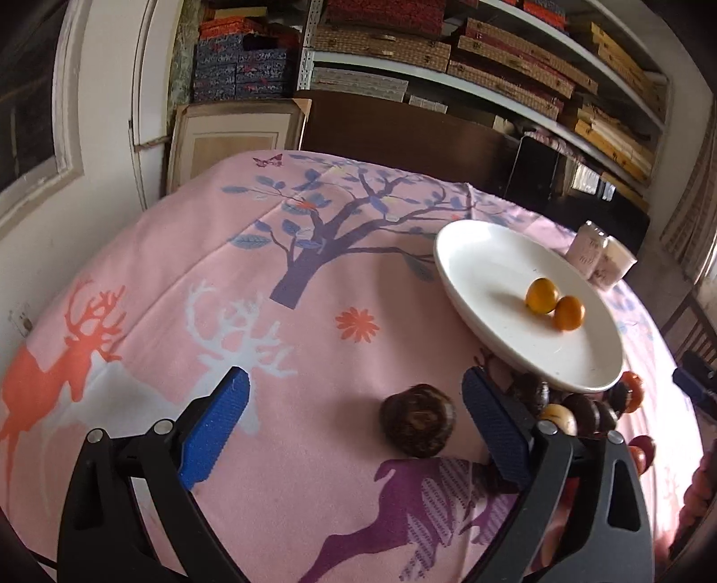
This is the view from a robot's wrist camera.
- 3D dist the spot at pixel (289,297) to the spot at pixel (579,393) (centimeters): 24.2
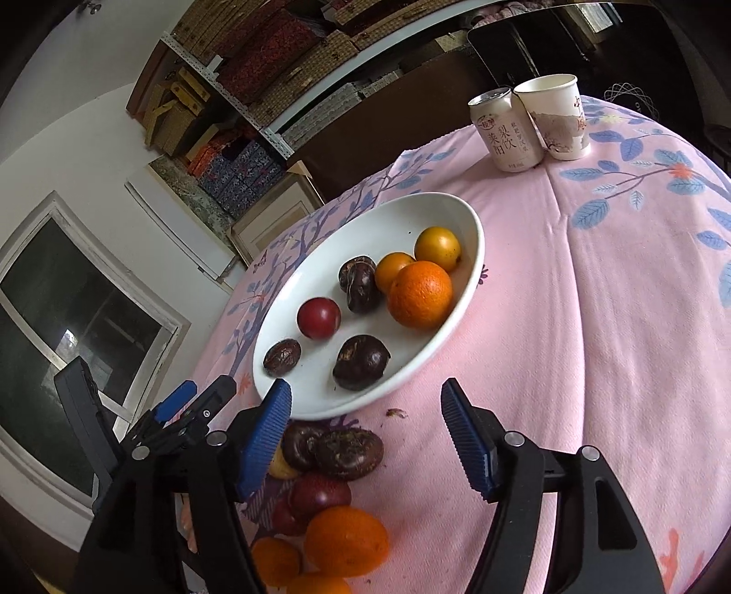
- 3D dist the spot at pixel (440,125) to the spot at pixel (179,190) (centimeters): 140.2
